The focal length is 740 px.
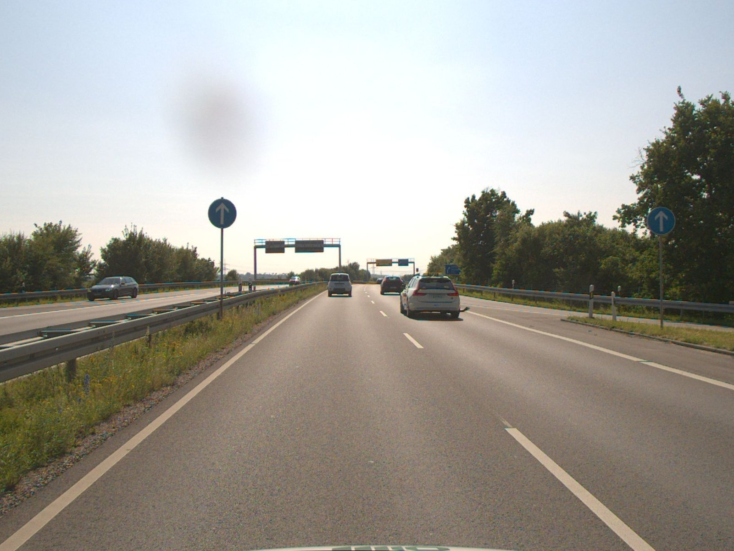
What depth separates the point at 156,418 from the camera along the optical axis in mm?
7607

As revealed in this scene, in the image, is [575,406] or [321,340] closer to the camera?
[575,406]

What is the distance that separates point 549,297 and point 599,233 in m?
5.38

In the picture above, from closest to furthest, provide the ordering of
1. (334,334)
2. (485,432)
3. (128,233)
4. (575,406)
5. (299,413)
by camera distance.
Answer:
(485,432), (299,413), (575,406), (334,334), (128,233)

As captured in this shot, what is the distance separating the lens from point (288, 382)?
10397 mm

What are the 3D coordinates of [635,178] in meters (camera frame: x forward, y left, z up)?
(36.91, -13.28, 4.57)

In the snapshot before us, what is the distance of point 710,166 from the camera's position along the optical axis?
34.0 m

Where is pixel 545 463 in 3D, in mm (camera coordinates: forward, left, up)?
(6076, -1451, -1456)

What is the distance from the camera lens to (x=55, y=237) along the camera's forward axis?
2313 inches

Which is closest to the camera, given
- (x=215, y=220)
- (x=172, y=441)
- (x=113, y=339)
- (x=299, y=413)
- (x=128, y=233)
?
(x=172, y=441)

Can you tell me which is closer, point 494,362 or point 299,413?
point 299,413

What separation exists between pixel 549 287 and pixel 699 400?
4105 centimetres

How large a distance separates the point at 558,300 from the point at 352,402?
3709 centimetres

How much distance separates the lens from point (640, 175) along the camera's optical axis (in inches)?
1448

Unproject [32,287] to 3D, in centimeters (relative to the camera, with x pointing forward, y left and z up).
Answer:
(5245, 2389, -81)

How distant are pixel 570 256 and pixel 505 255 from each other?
11701 millimetres

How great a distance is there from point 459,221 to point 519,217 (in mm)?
11653

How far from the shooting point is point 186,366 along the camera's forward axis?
11.6 metres

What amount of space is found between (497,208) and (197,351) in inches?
2405

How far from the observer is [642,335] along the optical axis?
19392 mm

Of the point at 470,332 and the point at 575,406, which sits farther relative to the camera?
the point at 470,332

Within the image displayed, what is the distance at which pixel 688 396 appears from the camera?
9.58 m

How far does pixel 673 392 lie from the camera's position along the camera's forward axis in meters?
9.85
